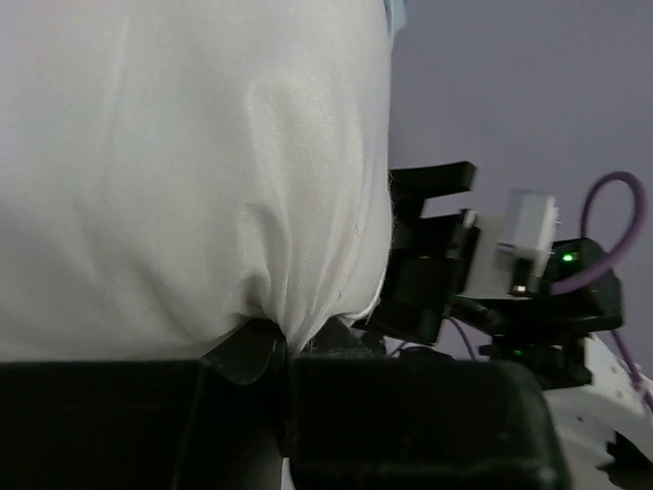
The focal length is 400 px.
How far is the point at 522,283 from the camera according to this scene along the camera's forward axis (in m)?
0.230

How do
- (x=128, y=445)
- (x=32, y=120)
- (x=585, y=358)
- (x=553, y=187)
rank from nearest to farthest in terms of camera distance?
1. (x=128, y=445)
2. (x=32, y=120)
3. (x=585, y=358)
4. (x=553, y=187)

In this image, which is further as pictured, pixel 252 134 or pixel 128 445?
pixel 252 134

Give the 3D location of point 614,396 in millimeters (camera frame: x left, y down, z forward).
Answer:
(-279, 139, 374)

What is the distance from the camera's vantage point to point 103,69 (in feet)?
0.324

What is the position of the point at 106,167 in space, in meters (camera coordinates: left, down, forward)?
(0.053, -0.020, 0.100)

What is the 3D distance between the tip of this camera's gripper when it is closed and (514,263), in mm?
148

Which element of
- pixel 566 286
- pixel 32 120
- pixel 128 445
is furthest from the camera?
pixel 566 286

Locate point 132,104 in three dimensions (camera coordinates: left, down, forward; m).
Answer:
(0.047, -0.036, 0.101)

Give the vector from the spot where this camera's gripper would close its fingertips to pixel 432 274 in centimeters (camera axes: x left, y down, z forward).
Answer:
(-8.2, 0.0, 12.2)

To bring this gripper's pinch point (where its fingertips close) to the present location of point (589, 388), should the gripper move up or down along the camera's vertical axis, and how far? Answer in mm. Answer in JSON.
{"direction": "down", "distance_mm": 112}

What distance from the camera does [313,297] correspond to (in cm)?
10.2

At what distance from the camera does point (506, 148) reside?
2.122ft

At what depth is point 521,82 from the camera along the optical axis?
59.9 centimetres

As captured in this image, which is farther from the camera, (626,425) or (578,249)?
(626,425)

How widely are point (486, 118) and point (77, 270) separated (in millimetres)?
669

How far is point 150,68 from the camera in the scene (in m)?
0.101

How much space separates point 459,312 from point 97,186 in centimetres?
28.2

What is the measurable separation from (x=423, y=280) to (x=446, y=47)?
0.506 meters

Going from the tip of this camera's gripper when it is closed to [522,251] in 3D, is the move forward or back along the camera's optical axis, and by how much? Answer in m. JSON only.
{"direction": "forward", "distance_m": 0.077}

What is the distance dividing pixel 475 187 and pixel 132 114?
2.228 ft

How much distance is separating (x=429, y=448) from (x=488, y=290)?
236 millimetres

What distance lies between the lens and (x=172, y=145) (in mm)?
102

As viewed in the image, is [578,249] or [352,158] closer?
[352,158]

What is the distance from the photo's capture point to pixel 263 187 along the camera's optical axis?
10.2 cm

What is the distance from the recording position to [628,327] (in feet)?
2.064
